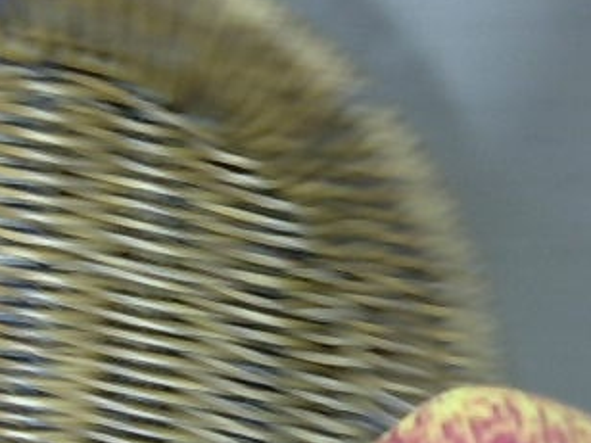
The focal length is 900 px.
How far is point x=555, y=371 located from point x=325, y=374 in millimetres?
around 66 millimetres

please estimate depth for point x=503, y=250
In millimetres, please.
around 241 millimetres

Distance, point x=83, y=135 to point x=12, y=137 in millimetres?
around 18 millimetres

How far from point x=125, y=430 is point x=183, y=380 in millimetres?
around 24 millimetres

Need depth of point x=125, y=430 from the camera. In millimetres, please.
around 263 millimetres

For this image, is point x=325, y=374 less than 300 millimetres away from the camera?
yes

How far from the camera would you say point x=555, y=371 is in millimetres?
around 248 millimetres

